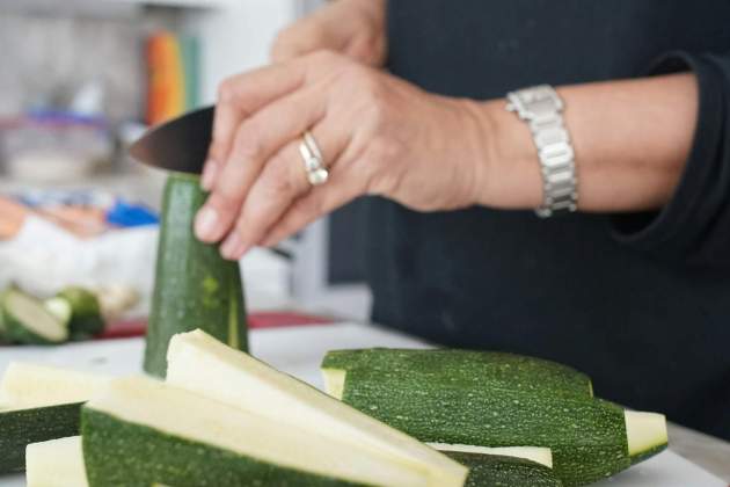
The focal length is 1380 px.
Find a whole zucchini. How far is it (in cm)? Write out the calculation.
Pixel: (190, 280)
Endpoints: (165, 372), (183, 175)
Span in the image = √((183 - 165)² + (372 - 175)²) = 198 px
Physical span ≈ 10.7 cm
Depth = focal length · physical span / span in the image = 1380 · 10.7 / 198 = 74.6 cm
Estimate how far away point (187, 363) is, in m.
0.523
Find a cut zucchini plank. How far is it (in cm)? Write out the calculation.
Pixel: (457, 369)
Endpoints: (322, 362), (589, 378)
Span in the image = √((589 - 322)² + (378 - 362)²) = 267 px
Physical span ≈ 11.5 cm
Depth = focal length · physical span / span in the image = 1380 · 11.5 / 267 = 59.4 cm
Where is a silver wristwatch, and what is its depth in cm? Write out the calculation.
Pixel: (549, 146)
Endpoints: (533, 86), (566, 211)
Span in the image = √((566 - 533)² + (211 - 86)²) = 129 px
Physical span ≈ 6.7 cm
Depth = focal length · physical span / span in the image = 1380 · 6.7 / 129 = 71.7 cm
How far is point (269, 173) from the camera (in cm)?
73.0
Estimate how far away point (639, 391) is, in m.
0.795
